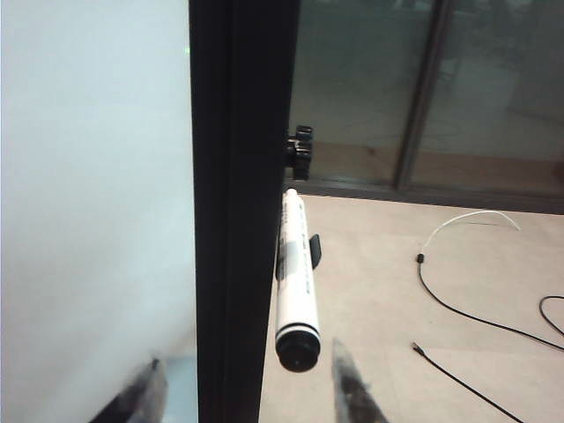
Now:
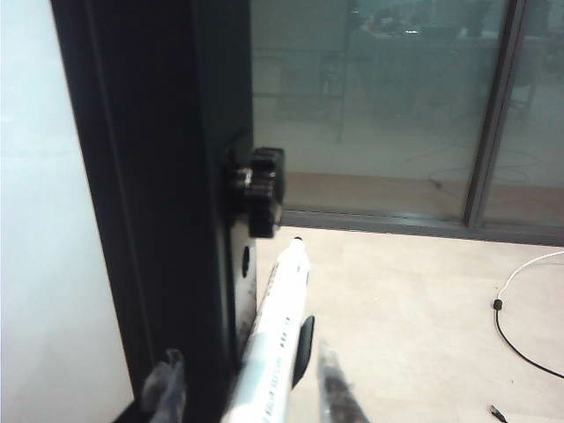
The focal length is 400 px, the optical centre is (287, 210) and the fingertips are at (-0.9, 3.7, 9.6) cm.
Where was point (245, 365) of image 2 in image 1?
[287, 256]
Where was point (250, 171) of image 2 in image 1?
[297, 141]
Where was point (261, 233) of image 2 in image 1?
[301, 177]
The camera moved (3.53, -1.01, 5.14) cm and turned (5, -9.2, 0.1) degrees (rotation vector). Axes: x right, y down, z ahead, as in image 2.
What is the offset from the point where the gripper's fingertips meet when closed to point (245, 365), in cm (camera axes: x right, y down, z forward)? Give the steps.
Match in image 1: (287, 256)
Lens distortion: small
With the camera's turn undone = (287, 256) rotated by (-5, 9.2, -0.1) degrees = (352, 293)
Parallax in x = 352 − 245 = 107 px
Pixels from centre = 352 − 287 = 65 px
Depth = (focal length × move right − pixels from centre × move ahead) / parallax = (400 × 3.53 − 65 × 5.14) / 107 = (1412 − 334.1) / 107 = 1077.9 / 107 = 10.1 cm
Right of the camera = (x − centre x) × depth / focal length = (245 − 287) × 10.1 / 400 = -1.1 cm
Down from the camera = (y − centre y) × depth / focal length = (365 − 210) × 10.1 / 400 = 3.9 cm
Offset = (right, down, depth) − fingertips = (-1.1, 3.9, 10.1) − (-0.9, 3.7, 9.6) = (-0.2, 0.2, 0.5) cm
If I closed now, would that point be between the fingertips? yes
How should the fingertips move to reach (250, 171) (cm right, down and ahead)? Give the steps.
Match in image 1: (297, 141)
Lens distortion: small
With the camera's turn undone = (297, 141) rotated by (-5, 9.2, -0.1) degrees = (362, 176)
Parallax in x = 362 − 250 = 112 px
Pixels from centre = 362 − 287 = 75 px
Depth = (focal length × move right − pixels from centre × move ahead) / parallax = (400 × 3.53 − 75 × 5.14) / 112 = (1412 − 385.5) / 112 = 1026.5 / 112 = 9.2 cm
Right of the camera = (x − centre x) × depth / focal length = (250 − 287) × 9.2 / 400 = -0.9 cm
Down from the camera = (y − centre y) × depth / focal length = (171 − 210) × 9.2 / 400 = -0.9 cm
Offset = (right, down, depth) − fingertips = (-0.9, -0.9, 9.2) − (-0.9, 3.7, 9.6) = (0.0, -4.6, -0.4) cm
If I closed now, would that point be between the fingertips? no
